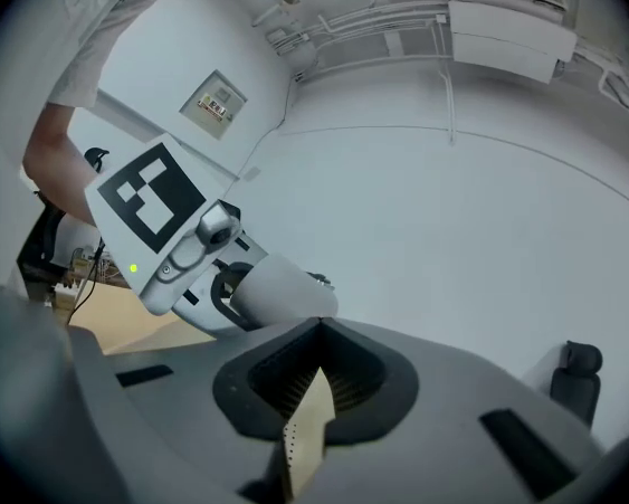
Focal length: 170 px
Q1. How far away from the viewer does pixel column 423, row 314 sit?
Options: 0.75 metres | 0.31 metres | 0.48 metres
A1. 0.75 metres

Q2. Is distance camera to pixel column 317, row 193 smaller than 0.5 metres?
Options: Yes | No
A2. No

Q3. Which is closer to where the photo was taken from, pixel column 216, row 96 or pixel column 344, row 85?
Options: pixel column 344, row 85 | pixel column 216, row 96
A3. pixel column 216, row 96

